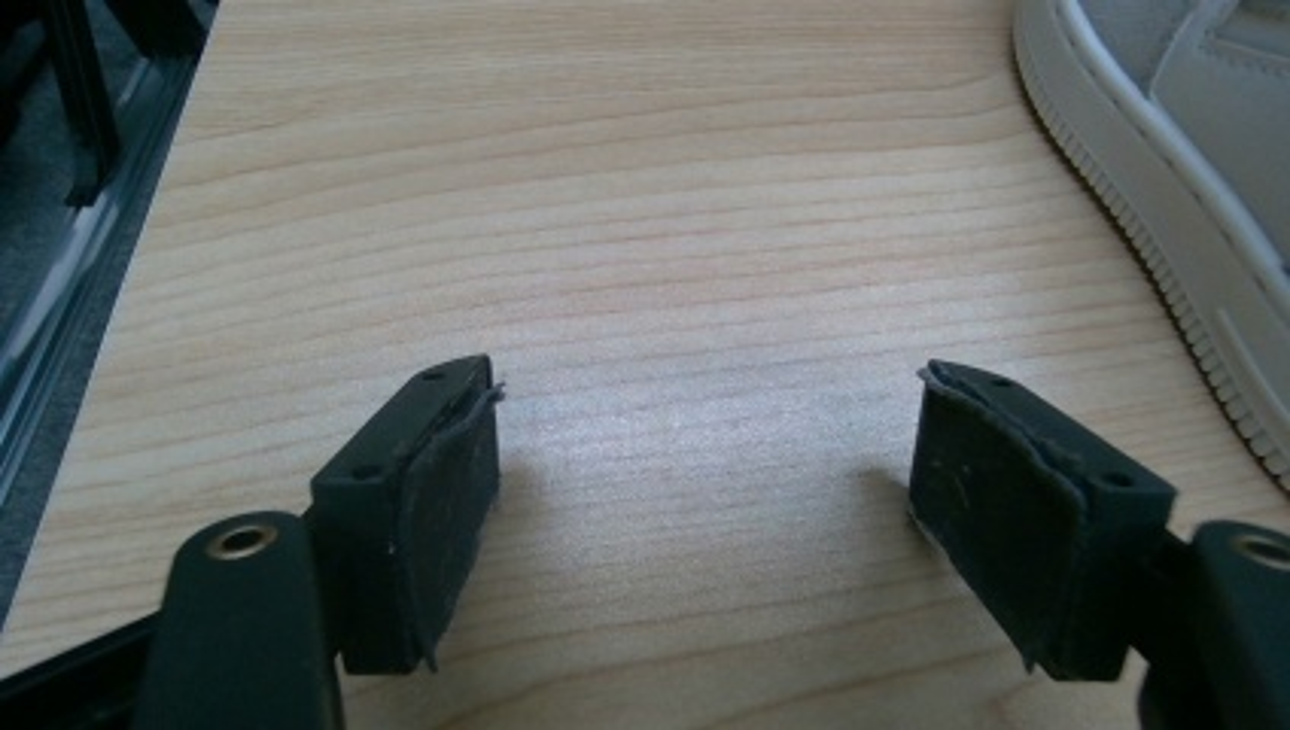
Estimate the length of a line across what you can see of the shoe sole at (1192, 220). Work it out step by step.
Physical size: about 1.9 cm
Opposite edges: (1140, 253), (1232, 195)
Size in the image = sqrt((1232 - 1140)^2 + (253 - 195)^2) = 109 px
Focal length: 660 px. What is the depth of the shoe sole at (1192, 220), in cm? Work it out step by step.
Distance from the camera = focal length * physical size / size in the image = 660 * 1.9 / 109 = 11.5 cm
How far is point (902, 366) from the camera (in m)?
0.119
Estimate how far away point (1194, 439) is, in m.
0.112
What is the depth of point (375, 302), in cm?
12.5
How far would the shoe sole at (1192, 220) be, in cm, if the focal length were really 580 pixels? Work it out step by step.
Distance from the camera = focal length * physical size / size in the image = 580 * 1.9 / 109 = 10.1 cm
